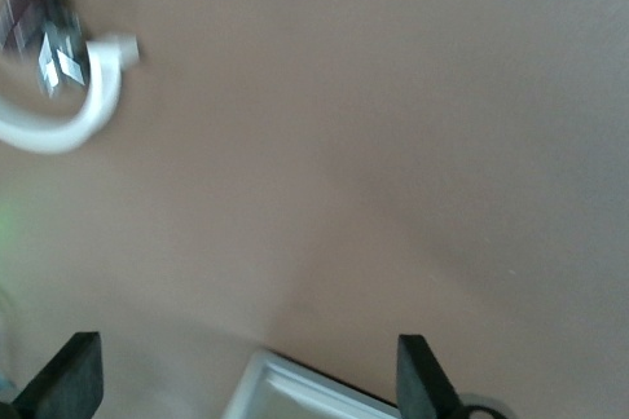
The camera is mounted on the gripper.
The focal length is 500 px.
measured fingertip distance to the small dark clip at (43,49) (inches) ... 11.5
